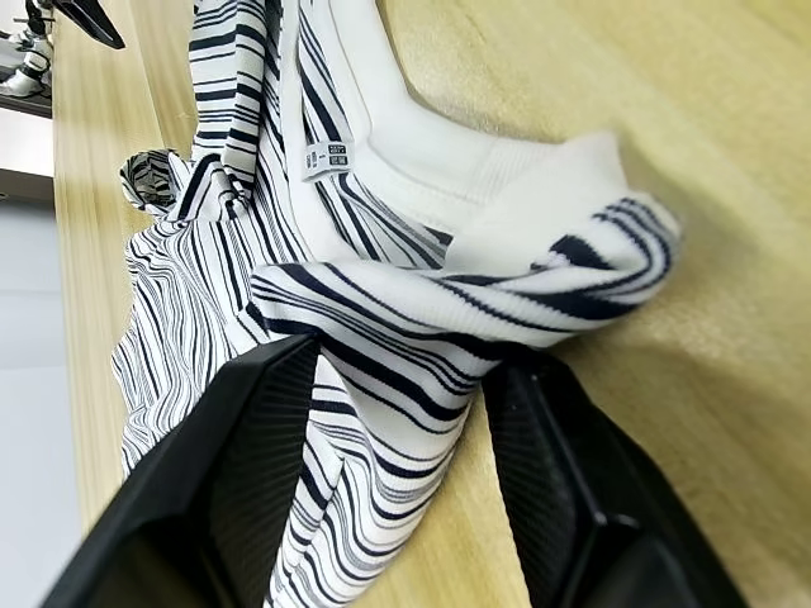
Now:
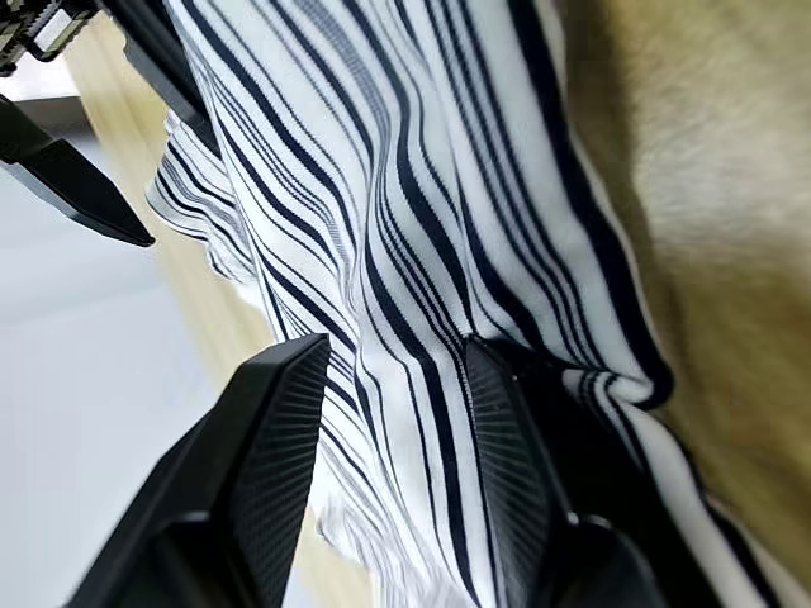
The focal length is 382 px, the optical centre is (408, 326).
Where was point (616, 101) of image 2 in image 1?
moved
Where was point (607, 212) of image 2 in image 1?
moved
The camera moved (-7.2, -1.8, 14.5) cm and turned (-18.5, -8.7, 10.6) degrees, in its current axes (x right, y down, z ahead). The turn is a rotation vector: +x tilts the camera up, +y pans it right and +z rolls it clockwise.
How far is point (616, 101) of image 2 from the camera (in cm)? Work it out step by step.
In image 1: it moved, so can't triangulate
Depth ≈ 5.7 cm
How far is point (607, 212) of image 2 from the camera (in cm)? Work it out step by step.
In image 1: it moved, so can't triangulate
Depth ≈ 6.3 cm
